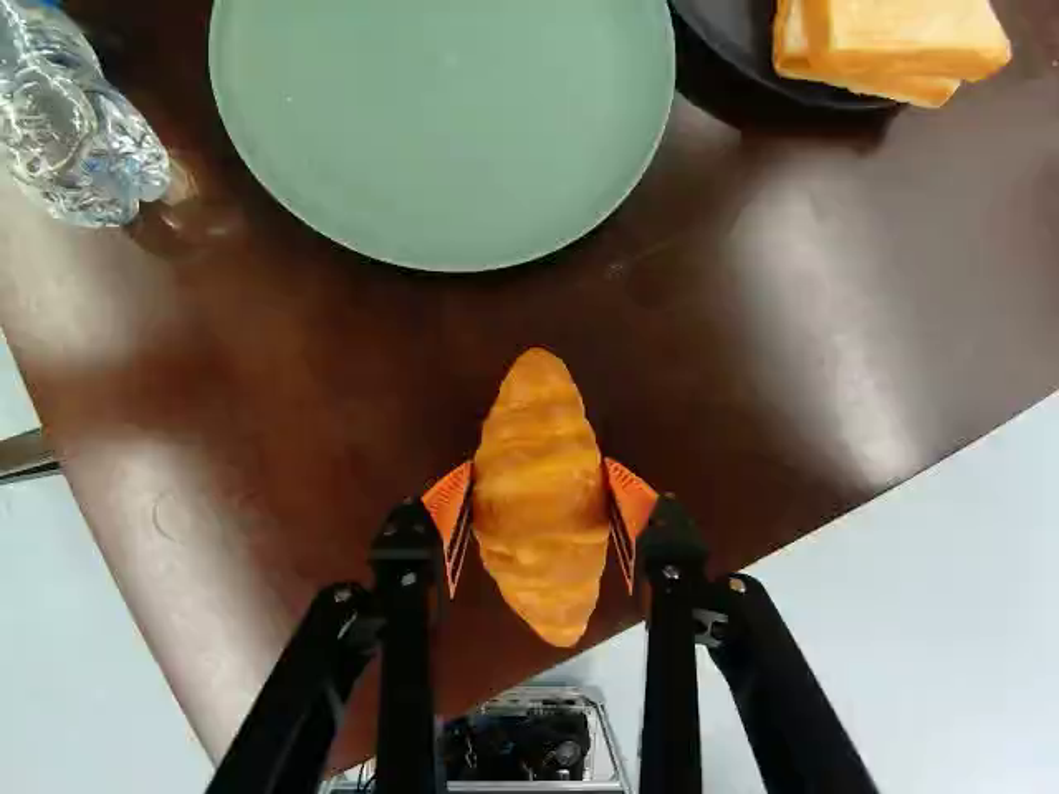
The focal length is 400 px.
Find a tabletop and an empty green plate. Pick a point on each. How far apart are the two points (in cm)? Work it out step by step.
Tabletop: pixel (283, 366), depth ≈ 22.4 cm
Empty green plate: pixel (442, 133), depth ≈ 22.5 cm
Offset across the image ≈ 16.0 cm
Depth offset = 22.5 - 22.4 = 0.1 cm
Distance = sqrt(offset across the image^2 + depth offset^2) = sqrt(16.0^2 + 0.1^2) = 16.0 cm
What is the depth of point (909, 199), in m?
0.26
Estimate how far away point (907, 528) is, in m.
1.03
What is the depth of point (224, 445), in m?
0.22
